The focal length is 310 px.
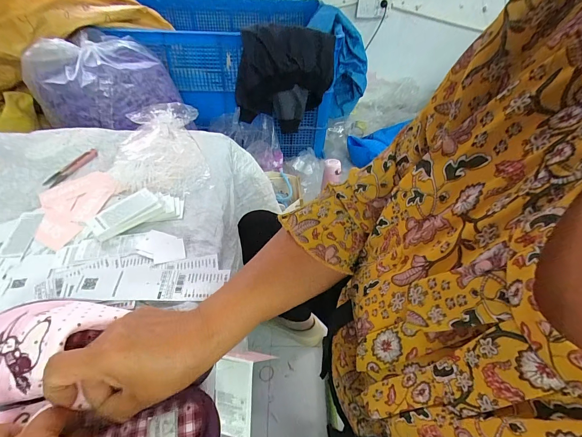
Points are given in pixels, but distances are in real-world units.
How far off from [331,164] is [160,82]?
643 mm

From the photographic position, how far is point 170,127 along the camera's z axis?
1.858ft

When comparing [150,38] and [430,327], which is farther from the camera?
[150,38]

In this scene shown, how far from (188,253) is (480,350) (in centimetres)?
35.3

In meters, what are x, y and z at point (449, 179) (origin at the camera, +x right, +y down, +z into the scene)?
(0.110, -0.027, 0.214)

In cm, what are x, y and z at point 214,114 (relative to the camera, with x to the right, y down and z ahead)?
(-30.3, -41.4, 122.3)

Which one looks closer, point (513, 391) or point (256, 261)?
point (513, 391)

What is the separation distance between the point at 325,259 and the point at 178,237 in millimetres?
244

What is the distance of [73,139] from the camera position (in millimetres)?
589

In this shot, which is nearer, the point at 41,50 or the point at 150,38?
the point at 41,50

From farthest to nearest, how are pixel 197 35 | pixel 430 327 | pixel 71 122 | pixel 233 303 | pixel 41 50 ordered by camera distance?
pixel 197 35, pixel 71 122, pixel 41 50, pixel 233 303, pixel 430 327

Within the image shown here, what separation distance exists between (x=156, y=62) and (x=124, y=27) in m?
0.141

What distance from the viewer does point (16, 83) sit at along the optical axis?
102.5 cm

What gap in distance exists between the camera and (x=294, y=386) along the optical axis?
0.793 m

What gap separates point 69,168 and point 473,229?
0.626m

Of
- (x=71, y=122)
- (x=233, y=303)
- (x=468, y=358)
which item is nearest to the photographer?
(x=468, y=358)

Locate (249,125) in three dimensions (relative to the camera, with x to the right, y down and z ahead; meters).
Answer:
(-0.172, -0.386, 1.273)

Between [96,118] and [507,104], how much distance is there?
1073 mm

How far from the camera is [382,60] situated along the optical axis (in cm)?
171.1

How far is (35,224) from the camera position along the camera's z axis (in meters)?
0.445

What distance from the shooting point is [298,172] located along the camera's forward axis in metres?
1.324

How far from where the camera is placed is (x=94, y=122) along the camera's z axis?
0.951 m

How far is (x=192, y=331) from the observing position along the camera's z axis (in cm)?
26.7
